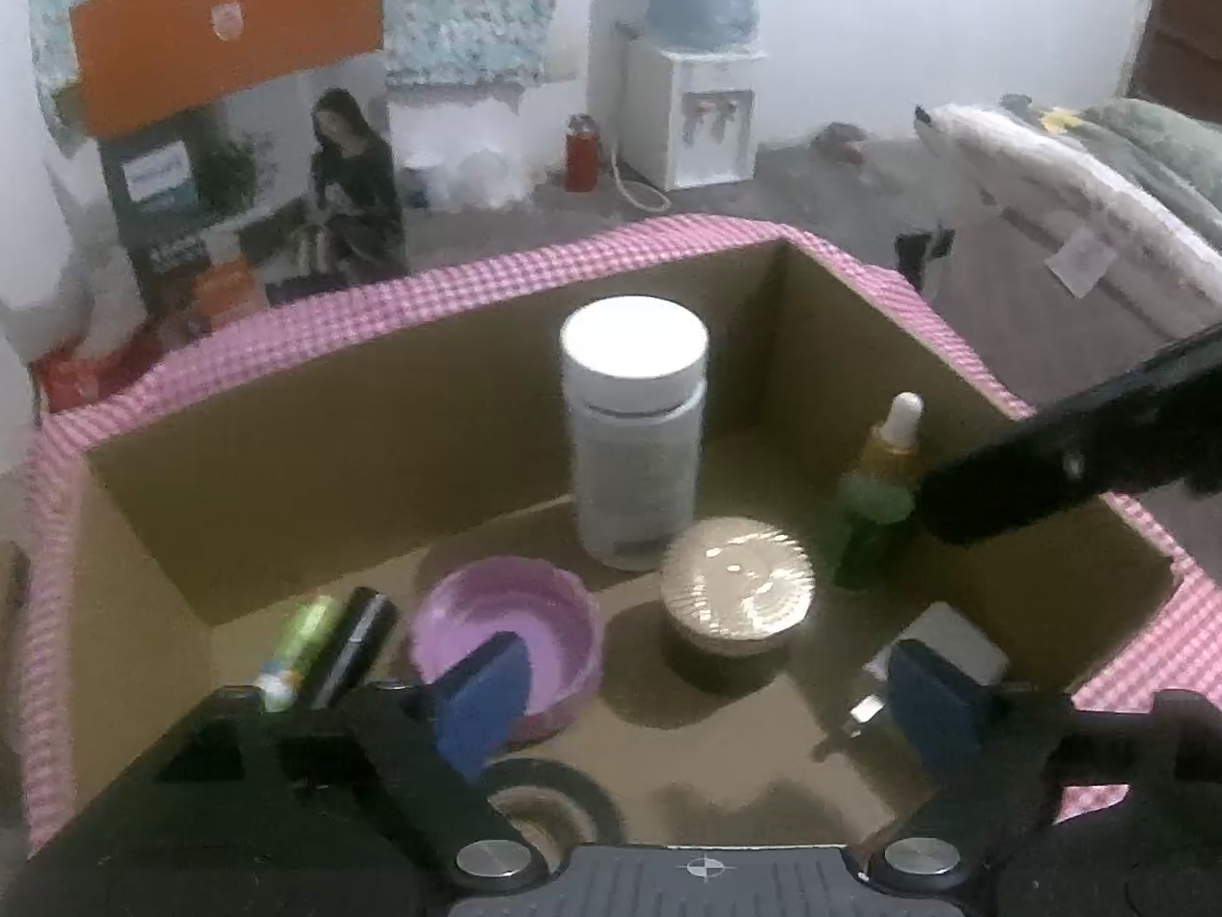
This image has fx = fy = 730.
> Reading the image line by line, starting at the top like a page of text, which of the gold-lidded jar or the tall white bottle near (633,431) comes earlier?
the tall white bottle
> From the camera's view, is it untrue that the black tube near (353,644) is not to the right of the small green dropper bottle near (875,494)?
no
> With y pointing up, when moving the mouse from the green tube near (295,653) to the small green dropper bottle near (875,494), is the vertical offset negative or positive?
positive
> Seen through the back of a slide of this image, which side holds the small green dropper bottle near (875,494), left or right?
left
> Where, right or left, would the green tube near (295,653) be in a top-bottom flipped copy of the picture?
left
